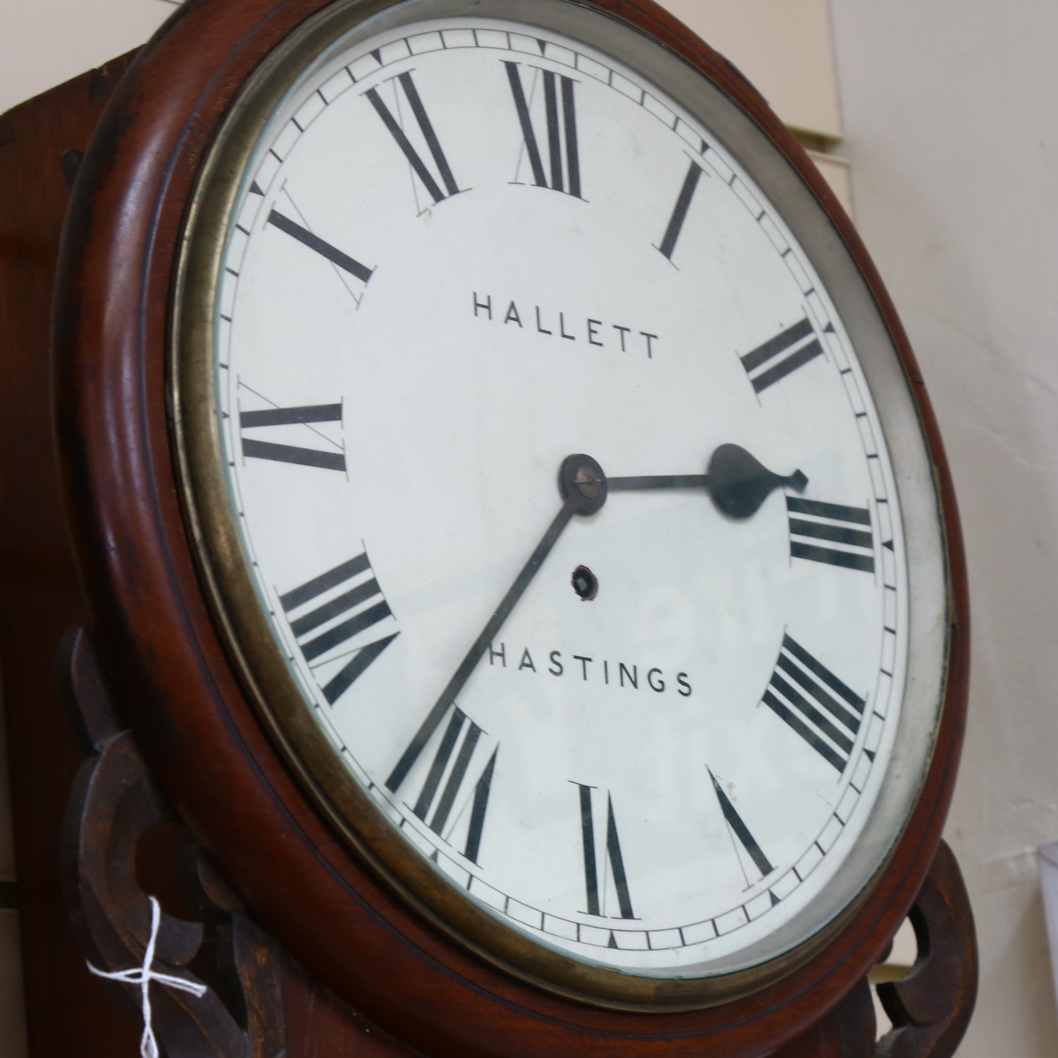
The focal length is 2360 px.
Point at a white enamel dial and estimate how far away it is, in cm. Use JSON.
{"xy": [452, 440], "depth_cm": 69.0}
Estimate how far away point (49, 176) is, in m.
0.715
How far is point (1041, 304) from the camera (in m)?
0.903
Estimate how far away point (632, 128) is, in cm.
78.3
